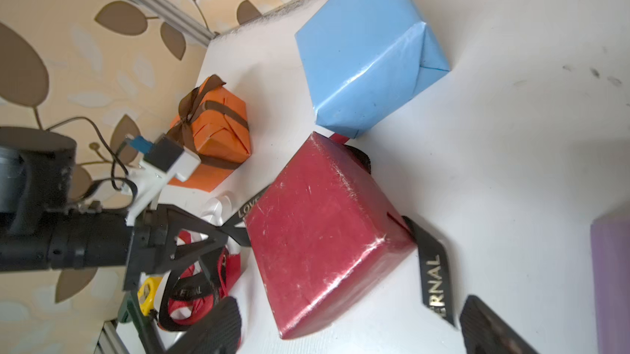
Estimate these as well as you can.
Input: In image coordinates, must the dark red gift box seen at column 330, row 236 move up or down to reach the light blue box seen at column 369, row 47?
Output: up
Input: I'm curious, is the light blue box seen at column 369, row 47 wider than 0.07 metres? Answer yes or no.
Output: yes
